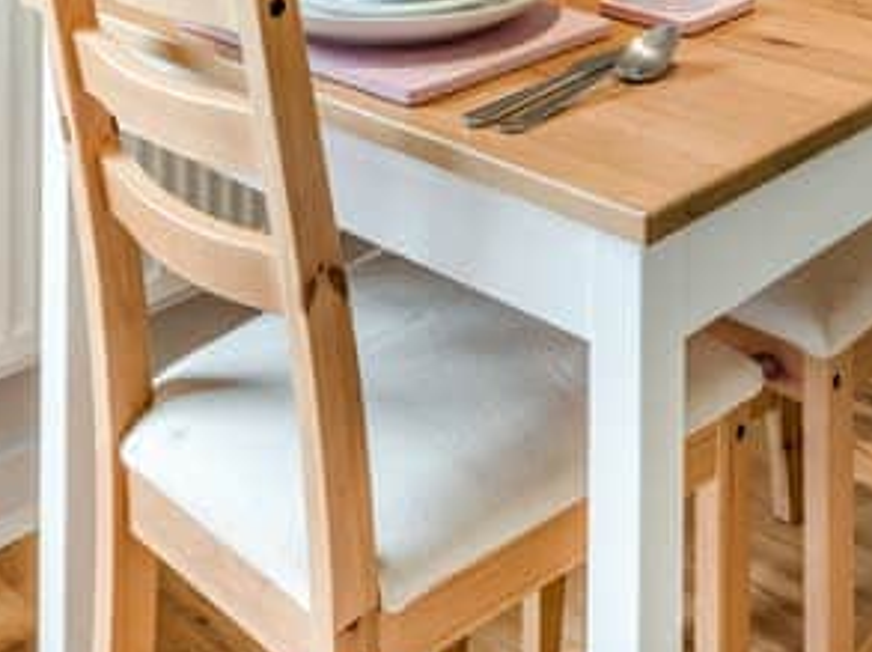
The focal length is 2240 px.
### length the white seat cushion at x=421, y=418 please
Approximately 51 cm

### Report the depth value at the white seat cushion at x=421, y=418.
Approximately 181 cm

